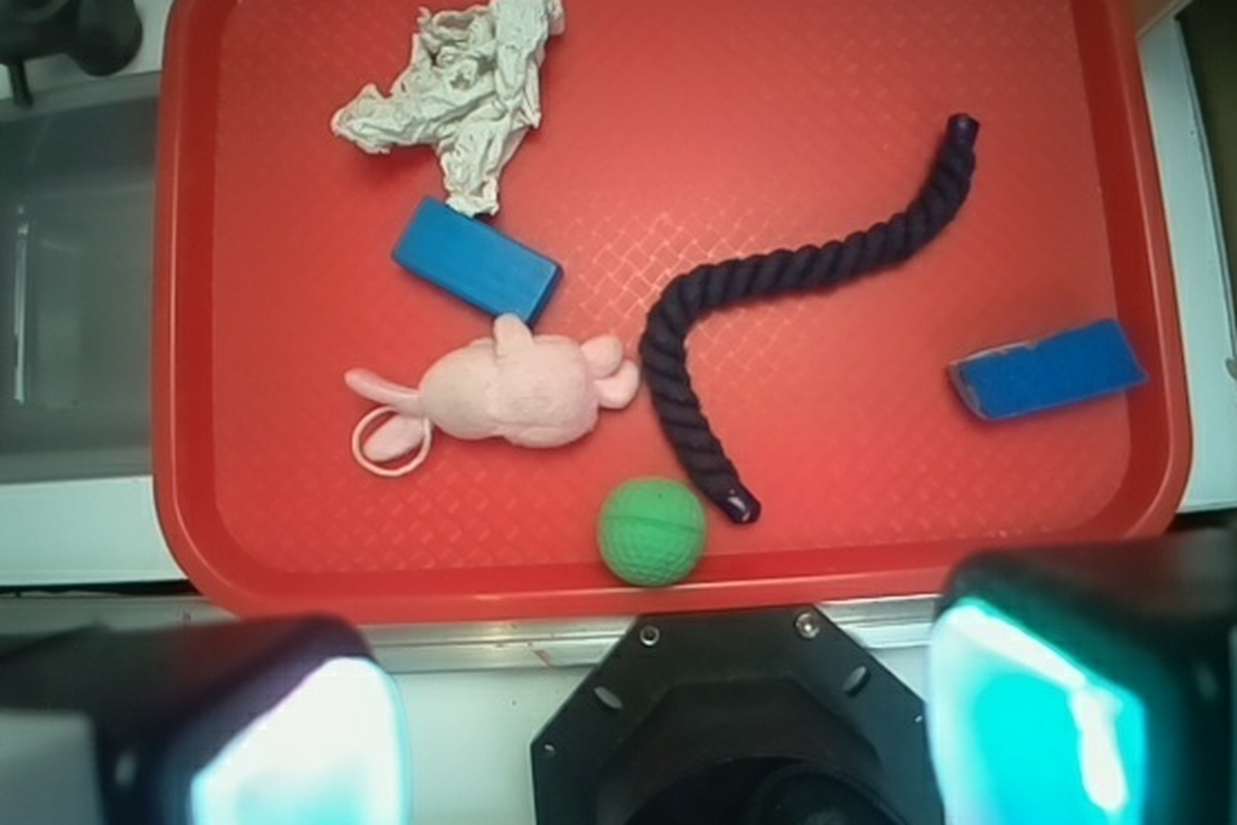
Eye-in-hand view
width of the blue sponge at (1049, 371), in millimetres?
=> 26 mm.
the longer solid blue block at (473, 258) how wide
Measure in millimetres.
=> 29 mm.
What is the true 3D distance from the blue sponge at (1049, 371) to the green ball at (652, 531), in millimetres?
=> 158 mm.
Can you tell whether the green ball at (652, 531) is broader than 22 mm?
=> Yes.
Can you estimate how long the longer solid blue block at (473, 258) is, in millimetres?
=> 61 mm.
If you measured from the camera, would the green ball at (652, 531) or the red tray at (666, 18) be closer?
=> The green ball.
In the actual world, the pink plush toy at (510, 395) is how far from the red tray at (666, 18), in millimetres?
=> 169 mm.
